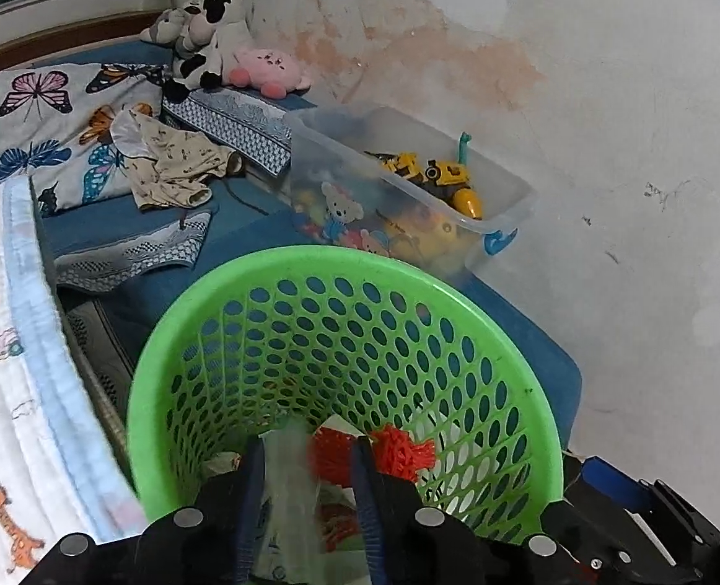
**Question:** Which has the larger depth value, the point at 61,114 or the green perforated basket near 430,302?
**Answer:** point at 61,114

**Question:** Which has the larger depth value, the point at 412,237 or the point at 242,163?
**Answer:** point at 242,163

**Question:** Which has the larger depth value, the butterfly pillow near 46,122 or the point at 313,445?
**Answer:** butterfly pillow near 46,122

**Question:** Which has the larger depth value, the point at 378,250 or the point at 603,451?
**Answer:** point at 603,451

